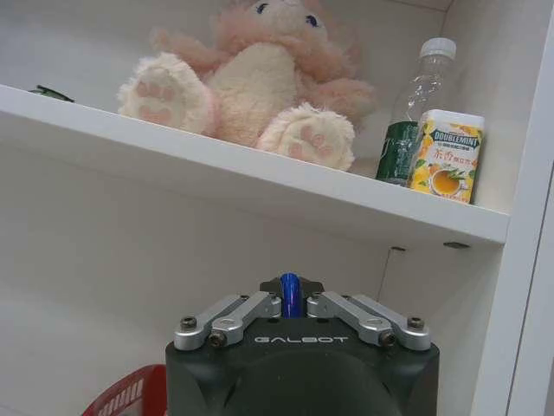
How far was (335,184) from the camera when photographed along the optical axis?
0.206 m

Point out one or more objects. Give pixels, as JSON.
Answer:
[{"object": "shelf board", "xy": [260, 186]}, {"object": "bottle", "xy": [415, 113]}, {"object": "thin blue pen", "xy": [291, 292]}]

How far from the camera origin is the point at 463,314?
0.727 feet

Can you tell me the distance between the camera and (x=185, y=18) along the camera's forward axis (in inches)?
19.21

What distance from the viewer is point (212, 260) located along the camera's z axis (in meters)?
0.444

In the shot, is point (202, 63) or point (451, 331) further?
point (202, 63)

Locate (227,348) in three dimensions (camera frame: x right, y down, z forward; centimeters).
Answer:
(-1.6, 5.0, 12.1)

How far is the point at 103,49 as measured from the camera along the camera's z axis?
1.610ft

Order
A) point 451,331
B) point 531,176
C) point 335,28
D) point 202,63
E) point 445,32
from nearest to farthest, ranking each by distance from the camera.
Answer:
point 531,176 < point 451,331 < point 202,63 < point 335,28 < point 445,32

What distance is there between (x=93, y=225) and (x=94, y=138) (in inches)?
10.70

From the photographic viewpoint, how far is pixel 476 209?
201 mm

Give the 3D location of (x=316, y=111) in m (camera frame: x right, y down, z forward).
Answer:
(0.033, -0.074, 0.253)

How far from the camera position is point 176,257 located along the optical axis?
0.447 metres

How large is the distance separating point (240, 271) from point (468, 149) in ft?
0.969

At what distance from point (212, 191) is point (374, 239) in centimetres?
17.9

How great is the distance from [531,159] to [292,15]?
275mm

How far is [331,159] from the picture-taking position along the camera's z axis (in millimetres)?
254
